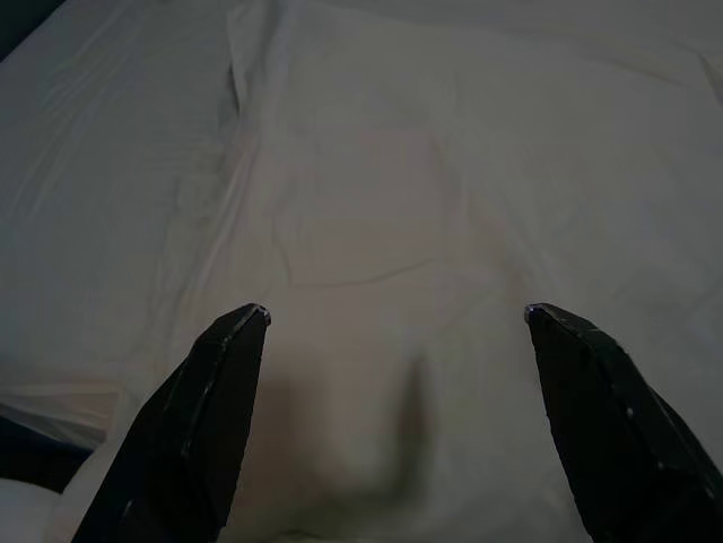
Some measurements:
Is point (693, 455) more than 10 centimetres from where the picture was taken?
No

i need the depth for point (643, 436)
6.9 centimetres

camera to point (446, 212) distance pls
22.1 centimetres

